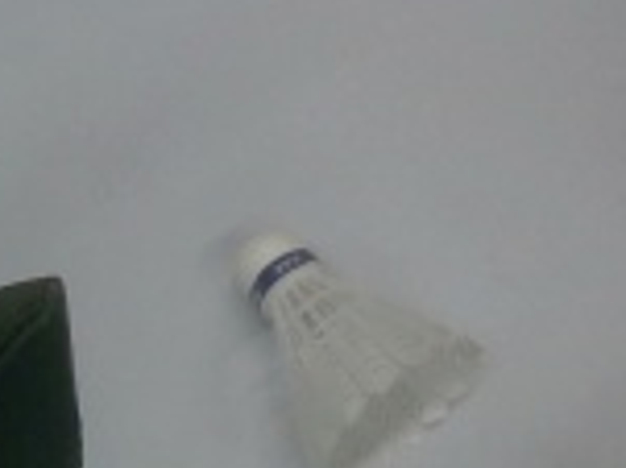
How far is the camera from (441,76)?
1.166ft

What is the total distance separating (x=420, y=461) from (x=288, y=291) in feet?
0.236

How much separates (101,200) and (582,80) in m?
0.201

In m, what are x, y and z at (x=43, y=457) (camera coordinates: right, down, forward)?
(-0.025, 0.021, 0.085)

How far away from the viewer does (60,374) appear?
8.9 centimetres

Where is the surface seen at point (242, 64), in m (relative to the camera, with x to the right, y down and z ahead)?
(-0.026, -0.063, 0.338)

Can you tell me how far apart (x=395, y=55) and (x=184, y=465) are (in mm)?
178

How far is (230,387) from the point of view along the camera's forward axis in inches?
11.31

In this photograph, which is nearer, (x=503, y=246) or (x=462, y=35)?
(x=503, y=246)

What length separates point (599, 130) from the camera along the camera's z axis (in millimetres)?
361

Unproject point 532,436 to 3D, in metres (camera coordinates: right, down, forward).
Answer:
(0.075, 0.070, 0.301)

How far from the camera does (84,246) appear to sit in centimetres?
29.6

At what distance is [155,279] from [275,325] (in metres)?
0.046

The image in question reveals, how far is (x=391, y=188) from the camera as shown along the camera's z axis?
0.330 metres

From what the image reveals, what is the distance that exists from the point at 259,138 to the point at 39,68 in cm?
8.0

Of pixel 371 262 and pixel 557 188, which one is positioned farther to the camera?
pixel 557 188

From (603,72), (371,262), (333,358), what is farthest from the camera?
(603,72)

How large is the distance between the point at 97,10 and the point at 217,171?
77 mm

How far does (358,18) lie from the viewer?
1.176 feet

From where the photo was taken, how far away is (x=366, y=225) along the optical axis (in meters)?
0.322

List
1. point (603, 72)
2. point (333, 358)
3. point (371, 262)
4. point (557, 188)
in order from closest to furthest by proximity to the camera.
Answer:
point (333, 358), point (371, 262), point (557, 188), point (603, 72)

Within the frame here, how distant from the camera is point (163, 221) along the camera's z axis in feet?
1.003

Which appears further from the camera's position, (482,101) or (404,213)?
(482,101)
